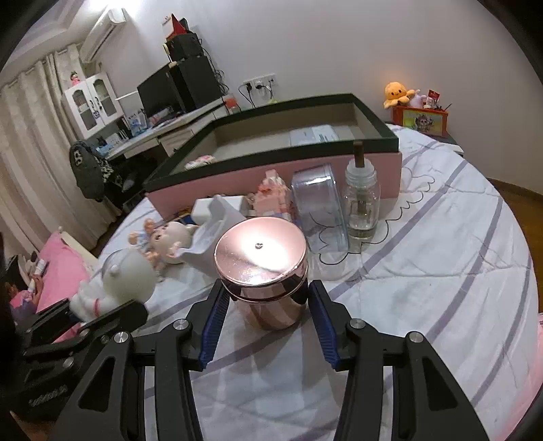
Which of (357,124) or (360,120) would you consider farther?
(357,124)

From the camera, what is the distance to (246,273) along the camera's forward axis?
0.288 feet

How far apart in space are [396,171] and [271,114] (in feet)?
0.898

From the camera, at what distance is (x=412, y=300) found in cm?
10.3

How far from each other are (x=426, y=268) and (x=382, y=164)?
9.3 cm

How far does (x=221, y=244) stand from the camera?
0.337 feet

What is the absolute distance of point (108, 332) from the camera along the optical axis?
3.29 inches

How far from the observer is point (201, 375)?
0.106m

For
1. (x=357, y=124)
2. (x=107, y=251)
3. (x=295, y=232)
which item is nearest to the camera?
(x=295, y=232)

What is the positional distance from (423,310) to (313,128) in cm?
23.5

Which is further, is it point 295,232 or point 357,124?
point 357,124

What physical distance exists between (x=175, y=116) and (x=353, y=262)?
1630 millimetres

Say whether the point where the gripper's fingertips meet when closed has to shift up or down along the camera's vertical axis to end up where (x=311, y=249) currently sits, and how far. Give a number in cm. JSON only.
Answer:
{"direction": "up", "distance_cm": 2.4}

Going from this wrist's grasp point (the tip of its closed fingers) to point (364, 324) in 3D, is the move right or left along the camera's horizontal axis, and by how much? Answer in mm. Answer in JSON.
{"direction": "right", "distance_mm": 39}

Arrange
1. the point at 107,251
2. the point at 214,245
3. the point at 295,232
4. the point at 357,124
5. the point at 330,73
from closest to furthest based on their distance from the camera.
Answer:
the point at 295,232 → the point at 214,245 → the point at 107,251 → the point at 357,124 → the point at 330,73

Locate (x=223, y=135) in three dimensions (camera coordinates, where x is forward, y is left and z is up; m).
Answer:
(0.388, 0.090, 0.199)

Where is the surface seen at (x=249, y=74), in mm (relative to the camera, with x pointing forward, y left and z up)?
(1135, 120, 1090)

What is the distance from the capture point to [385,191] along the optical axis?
0.170 meters

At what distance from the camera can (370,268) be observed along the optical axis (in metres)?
0.130

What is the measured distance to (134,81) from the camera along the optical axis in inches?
53.38

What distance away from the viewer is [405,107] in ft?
2.559

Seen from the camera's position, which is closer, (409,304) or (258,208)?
(409,304)

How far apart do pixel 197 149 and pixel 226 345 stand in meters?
0.317

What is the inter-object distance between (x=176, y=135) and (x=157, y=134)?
0.178 metres

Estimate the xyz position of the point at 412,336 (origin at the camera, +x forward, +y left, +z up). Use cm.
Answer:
(6.1, -5.8, -4.1)

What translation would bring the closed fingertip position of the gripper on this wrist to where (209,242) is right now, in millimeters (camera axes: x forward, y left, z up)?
(5, 39, 30)

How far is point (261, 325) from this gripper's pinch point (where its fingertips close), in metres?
0.024
